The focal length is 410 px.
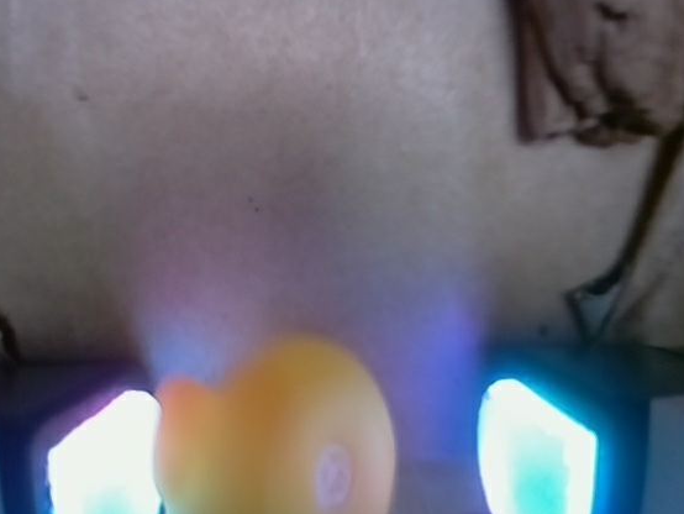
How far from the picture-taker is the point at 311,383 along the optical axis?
0.061 meters

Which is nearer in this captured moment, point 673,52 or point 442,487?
point 673,52

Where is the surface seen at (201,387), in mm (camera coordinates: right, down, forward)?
(-21, 20, 59)

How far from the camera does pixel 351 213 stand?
5.5 centimetres

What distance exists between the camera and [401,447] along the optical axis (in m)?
0.067

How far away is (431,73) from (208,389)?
0.177ft

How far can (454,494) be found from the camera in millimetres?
71

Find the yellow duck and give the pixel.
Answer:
(278,439)

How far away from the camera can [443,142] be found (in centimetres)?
5.4

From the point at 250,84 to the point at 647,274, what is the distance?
0.064 m

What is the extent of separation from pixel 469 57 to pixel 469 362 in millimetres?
44

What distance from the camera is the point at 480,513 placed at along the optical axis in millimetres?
73

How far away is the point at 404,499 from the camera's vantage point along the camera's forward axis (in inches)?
2.76

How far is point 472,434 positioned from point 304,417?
28 mm

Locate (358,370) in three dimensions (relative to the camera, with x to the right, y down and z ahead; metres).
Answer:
(0.003, 0.017, 0.062)

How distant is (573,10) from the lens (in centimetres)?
4.3

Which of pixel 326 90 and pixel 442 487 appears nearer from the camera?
pixel 326 90
